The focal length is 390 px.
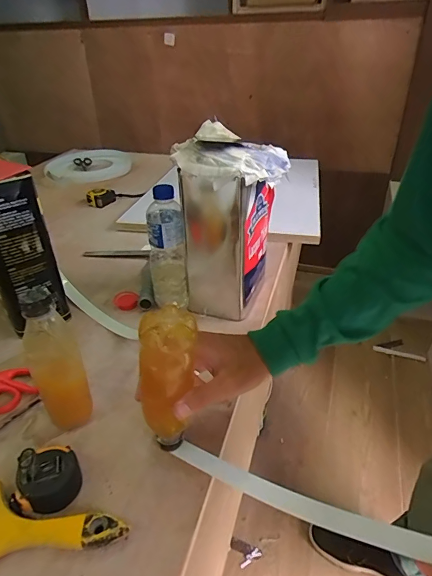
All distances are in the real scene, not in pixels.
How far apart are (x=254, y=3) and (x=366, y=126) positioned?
23.89 inches

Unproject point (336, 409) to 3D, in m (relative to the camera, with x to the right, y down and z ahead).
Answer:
(0.380, 0.383, 1.218)

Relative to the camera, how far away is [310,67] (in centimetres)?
137.6

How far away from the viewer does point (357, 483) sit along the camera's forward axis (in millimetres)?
1033

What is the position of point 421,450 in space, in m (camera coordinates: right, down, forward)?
(0.589, 0.465, 1.106)

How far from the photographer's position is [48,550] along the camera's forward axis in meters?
0.350

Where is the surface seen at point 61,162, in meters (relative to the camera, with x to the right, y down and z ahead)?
(-0.485, -0.396, 1.217)

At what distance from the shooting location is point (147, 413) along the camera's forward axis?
0.390 meters

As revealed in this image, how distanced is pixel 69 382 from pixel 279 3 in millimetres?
1546

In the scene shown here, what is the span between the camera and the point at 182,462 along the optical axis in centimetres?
42.2

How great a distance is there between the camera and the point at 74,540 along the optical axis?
34.2cm

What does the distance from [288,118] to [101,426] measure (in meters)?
1.340

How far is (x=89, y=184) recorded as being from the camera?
1.139 metres

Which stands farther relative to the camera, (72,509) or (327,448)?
(327,448)

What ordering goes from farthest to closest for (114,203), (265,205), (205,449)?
(114,203) > (265,205) > (205,449)

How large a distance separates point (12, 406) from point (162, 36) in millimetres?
1381

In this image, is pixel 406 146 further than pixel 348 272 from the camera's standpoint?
Yes

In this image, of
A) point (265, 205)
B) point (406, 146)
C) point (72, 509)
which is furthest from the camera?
point (406, 146)

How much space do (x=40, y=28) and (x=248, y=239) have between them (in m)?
1.129

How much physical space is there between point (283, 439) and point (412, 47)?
138.8cm

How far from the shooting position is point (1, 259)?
52.6 cm

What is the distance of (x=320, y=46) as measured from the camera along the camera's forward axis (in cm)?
133.5

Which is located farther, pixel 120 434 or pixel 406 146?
pixel 406 146
